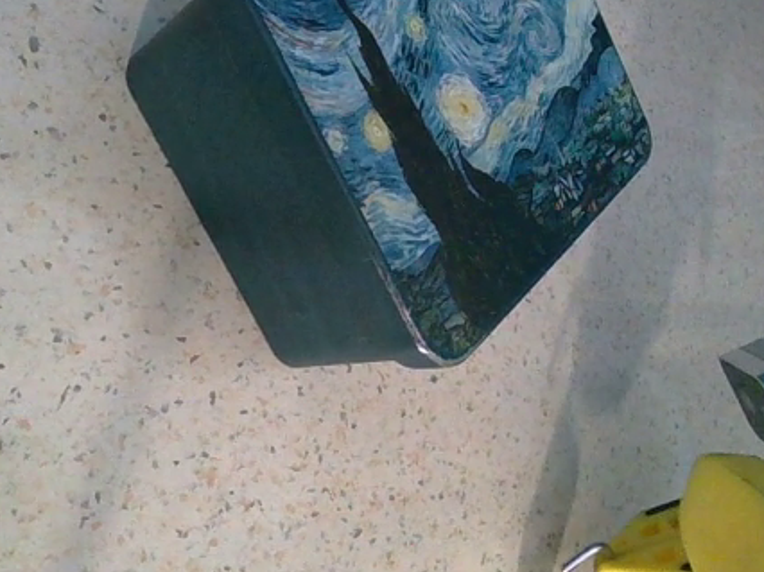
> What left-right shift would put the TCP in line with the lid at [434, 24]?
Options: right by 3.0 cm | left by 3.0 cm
right by 3.0 cm
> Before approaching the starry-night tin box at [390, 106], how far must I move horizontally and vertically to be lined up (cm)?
right by 1.5 cm, up by 1.4 cm
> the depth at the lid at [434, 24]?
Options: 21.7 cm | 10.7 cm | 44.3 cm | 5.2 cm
21.7 cm
